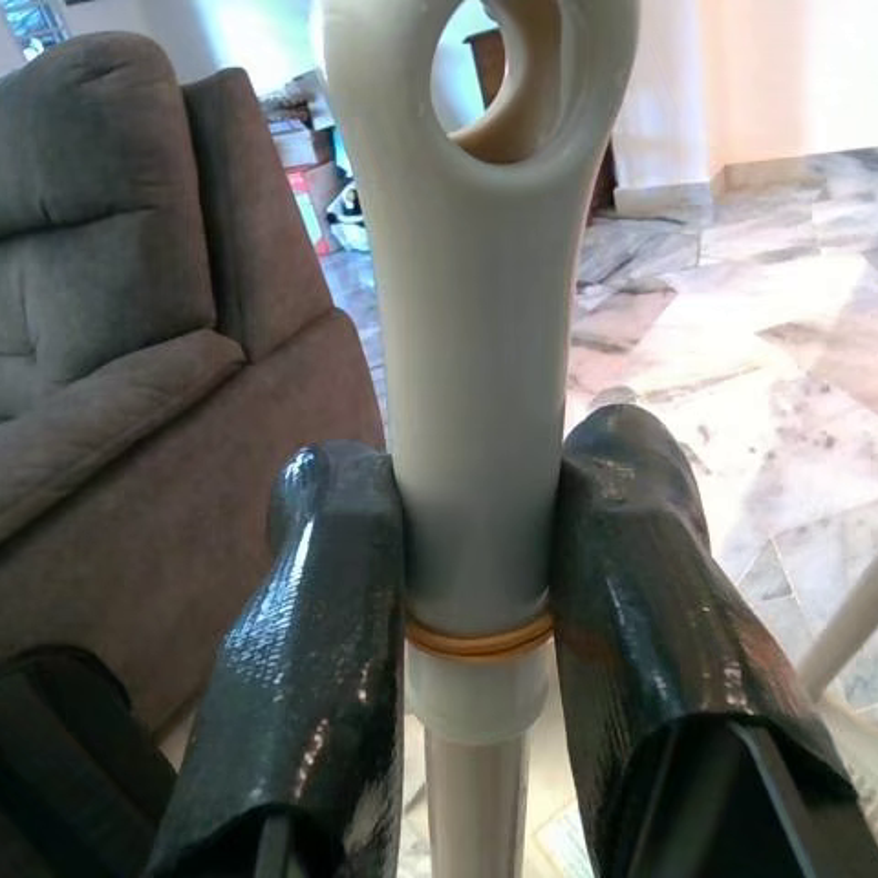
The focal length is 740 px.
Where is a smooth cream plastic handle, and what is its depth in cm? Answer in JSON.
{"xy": [476, 211], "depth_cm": 6.5}
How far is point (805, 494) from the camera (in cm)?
113.9
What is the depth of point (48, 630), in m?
0.863
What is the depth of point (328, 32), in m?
0.062
